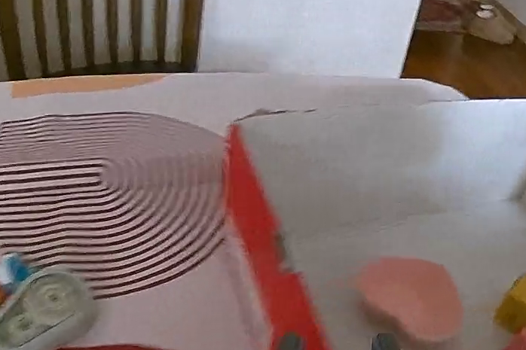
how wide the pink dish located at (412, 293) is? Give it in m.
About 0.076 meters.
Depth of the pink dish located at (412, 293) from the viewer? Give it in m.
About 0.380 meters.
